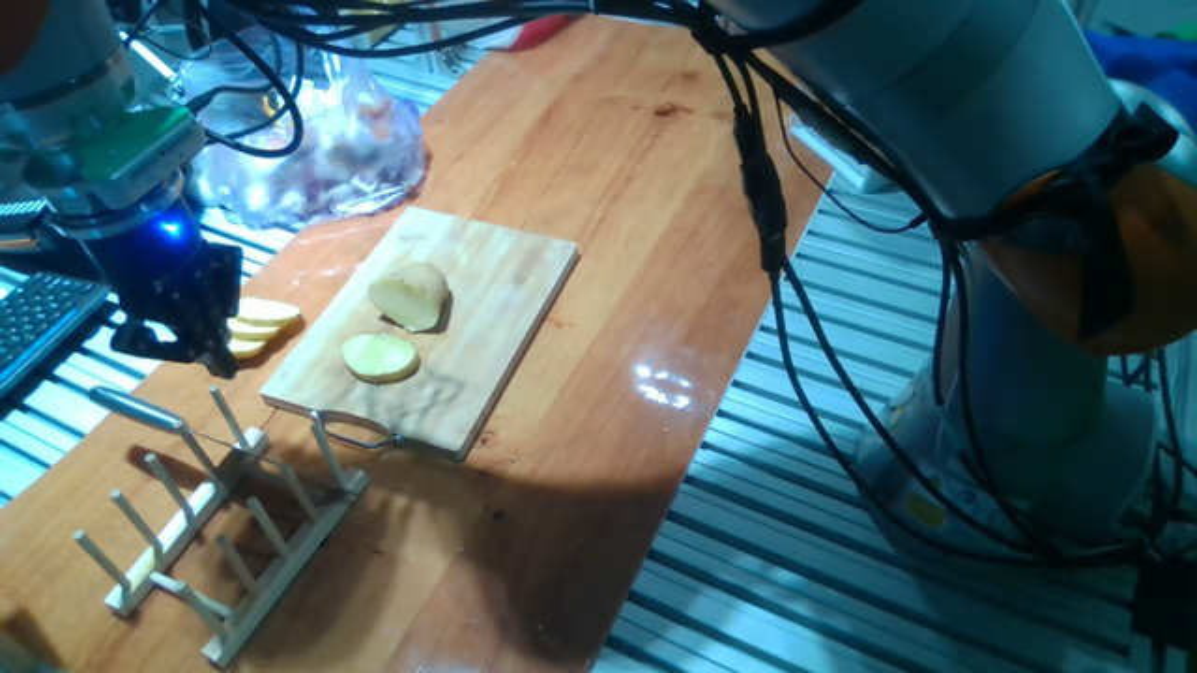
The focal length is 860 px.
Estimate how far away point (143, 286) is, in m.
0.624
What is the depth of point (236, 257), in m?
0.698
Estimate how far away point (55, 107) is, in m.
0.511
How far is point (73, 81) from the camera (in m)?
0.509
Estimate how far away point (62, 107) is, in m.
0.513
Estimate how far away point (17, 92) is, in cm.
49.7
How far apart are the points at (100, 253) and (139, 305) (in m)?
0.047
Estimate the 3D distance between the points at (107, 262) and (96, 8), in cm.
17.6
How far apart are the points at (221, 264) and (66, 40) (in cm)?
22.7
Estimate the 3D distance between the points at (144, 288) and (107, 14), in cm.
19.4
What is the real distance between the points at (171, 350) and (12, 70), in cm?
23.3
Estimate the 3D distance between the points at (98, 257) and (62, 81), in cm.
14.0
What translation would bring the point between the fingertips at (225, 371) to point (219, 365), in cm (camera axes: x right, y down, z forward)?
0.4, -0.5, -2.1
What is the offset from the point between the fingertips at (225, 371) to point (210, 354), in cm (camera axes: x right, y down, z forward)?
0.1, -1.5, -3.1
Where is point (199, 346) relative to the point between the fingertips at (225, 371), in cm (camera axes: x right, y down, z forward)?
-0.1, -2.1, -4.6
